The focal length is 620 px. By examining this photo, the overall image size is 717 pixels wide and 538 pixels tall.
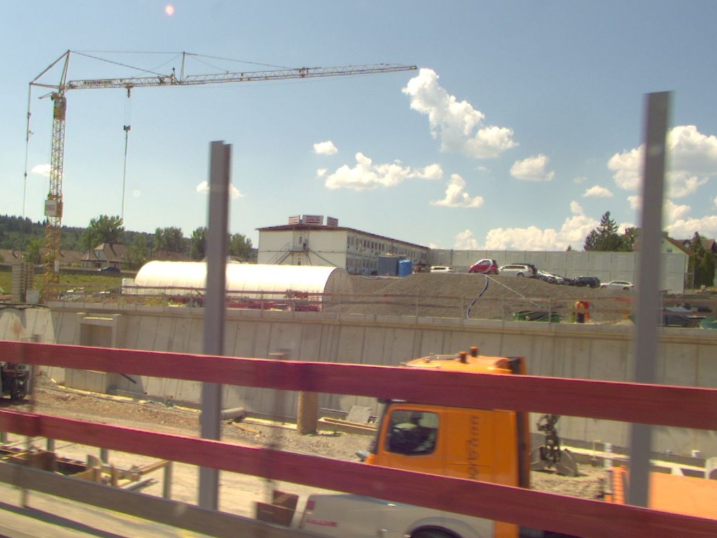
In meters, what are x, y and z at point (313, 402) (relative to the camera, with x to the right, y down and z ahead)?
(-2.09, 5.80, 27.80)

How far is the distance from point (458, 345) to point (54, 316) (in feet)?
83.1

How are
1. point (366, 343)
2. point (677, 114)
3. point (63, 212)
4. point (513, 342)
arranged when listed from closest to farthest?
point (677, 114) → point (513, 342) → point (366, 343) → point (63, 212)

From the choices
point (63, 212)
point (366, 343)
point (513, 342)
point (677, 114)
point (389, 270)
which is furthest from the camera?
point (389, 270)

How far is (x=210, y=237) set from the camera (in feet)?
26.5

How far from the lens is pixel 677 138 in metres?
6.39

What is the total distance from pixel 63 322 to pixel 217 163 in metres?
33.6

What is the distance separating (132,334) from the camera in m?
34.8

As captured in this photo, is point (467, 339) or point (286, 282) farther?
point (286, 282)

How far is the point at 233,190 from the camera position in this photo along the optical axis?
834 centimetres

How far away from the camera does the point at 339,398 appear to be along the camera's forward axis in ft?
99.3

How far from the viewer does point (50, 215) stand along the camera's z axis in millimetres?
58749

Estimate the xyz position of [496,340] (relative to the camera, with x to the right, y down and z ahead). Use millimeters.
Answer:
(5969, 3045, 28280)

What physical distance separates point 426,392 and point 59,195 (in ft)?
191

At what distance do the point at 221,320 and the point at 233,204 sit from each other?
5.05 ft

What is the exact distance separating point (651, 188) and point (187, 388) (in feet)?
97.5

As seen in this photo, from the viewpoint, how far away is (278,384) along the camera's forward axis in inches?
1232

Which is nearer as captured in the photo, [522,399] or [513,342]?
[522,399]

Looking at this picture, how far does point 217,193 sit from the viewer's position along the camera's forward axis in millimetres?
8170

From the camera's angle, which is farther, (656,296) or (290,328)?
(290,328)

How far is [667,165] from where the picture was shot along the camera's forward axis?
6.44 metres

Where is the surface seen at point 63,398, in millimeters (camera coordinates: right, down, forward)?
(-15304, 6480, 30049)

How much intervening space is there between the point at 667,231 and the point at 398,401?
5275 mm
